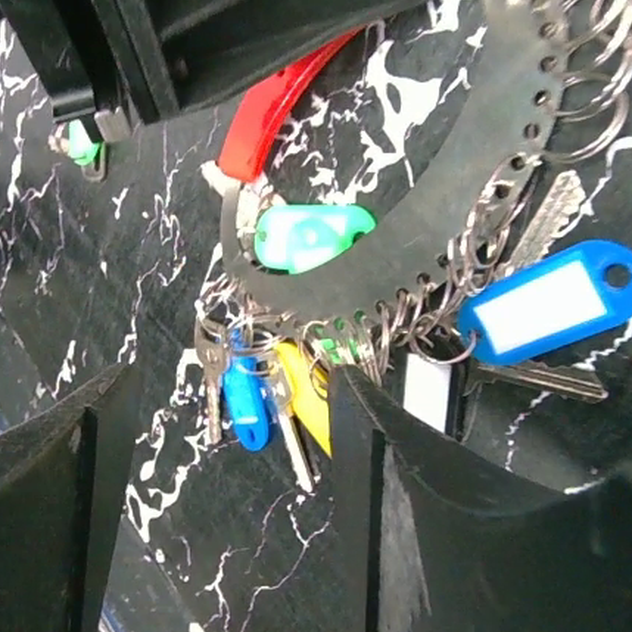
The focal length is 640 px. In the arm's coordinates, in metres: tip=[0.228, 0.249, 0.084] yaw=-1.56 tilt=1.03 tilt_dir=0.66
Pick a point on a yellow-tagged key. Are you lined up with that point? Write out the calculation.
Yellow-tagged key: at (311, 411)
Going straight down, the gripper lands at: (388, 338)
Offset right in the picture ≈ -0.029 m
Offset up in the picture ≈ -0.029 m
Picture right, in the arm's axes = (cos(yaw), sin(yaw)) = (cos(-1.56), sin(-1.56)) = (0.011, -1.000)
Picture up, in the arm's axes = (-sin(yaw), cos(yaw)) = (1.000, 0.011)
Move = offset right · picture right + offset up · picture up = -0.029 · (0.011, -1.000) + (-0.029) · (1.000, 0.011) = (-0.029, 0.029) m
New position = tip + move = (0.228, 0.249) + (-0.029, 0.029) = (0.199, 0.278) m
Length of the move = √((-0.029)² + 0.029²) = 0.041 m
Lined up (within 0.02 m)? 0.041 ≥ 0.02, so no
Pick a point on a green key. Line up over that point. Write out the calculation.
Green key: at (311, 232)
Going straight down, the gripper lands at: (388, 338)
Offset right in the picture ≈ -0.027 m
Offset up in the picture ≈ 0.032 m
Picture right, in the arm's axes = (cos(yaw), sin(yaw)) = (cos(-1.56), sin(-1.56)) = (0.011, -1.000)
Picture up, in the arm's axes = (-sin(yaw), cos(yaw)) = (1.000, 0.011)
Move = offset right · picture right + offset up · picture up = -0.027 · (0.011, -1.000) + 0.032 · (1.000, 0.011) = (0.032, 0.027) m
New position = tip + move = (0.228, 0.249) + (0.032, 0.027) = (0.260, 0.276) m
Length of the move = √(0.032² + 0.027²) = 0.042 m
Lined up already (within 0.02 m)? 0.042 ≥ 0.02, so no
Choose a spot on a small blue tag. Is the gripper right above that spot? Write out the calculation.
Small blue tag: at (563, 301)
Going straight down, the gripper lands at: (388, 338)
Offset right in the picture ≈ 0.051 m
Offset up in the picture ≈ 0.015 m
Picture right, in the arm's axes = (cos(yaw), sin(yaw)) = (cos(-1.56), sin(-1.56)) = (0.011, -1.000)
Picture up, in the arm's axes = (-sin(yaw), cos(yaw)) = (1.000, 0.011)
Move = offset right · picture right + offset up · picture up = 0.051 · (0.011, -1.000) + 0.015 · (1.000, 0.011) = (0.016, -0.051) m
New position = tip + move = (0.228, 0.249) + (0.016, -0.051) = (0.244, 0.198) m
Length of the move = √(0.016² + (-0.051)²) = 0.053 m
Lined up (within 0.02 m)? 0.053 ≥ 0.02, so no
